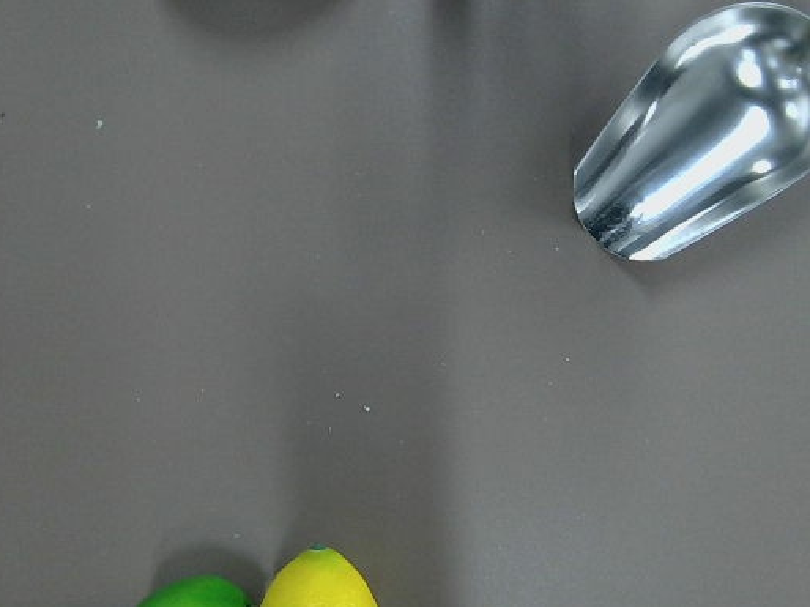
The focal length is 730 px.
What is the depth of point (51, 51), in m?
0.472
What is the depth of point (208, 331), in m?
0.443
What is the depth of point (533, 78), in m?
0.431
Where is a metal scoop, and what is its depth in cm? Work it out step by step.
Pixel: (716, 136)
Opposite edges: (710, 15), (803, 176)
Size in the image = √((803 − 710)² + (176 − 15)²) = 186 px
True size ≈ 9.7 cm
Distance = focal length × true size / size in the image = 730 × 9.7 / 186 = 38.1 cm
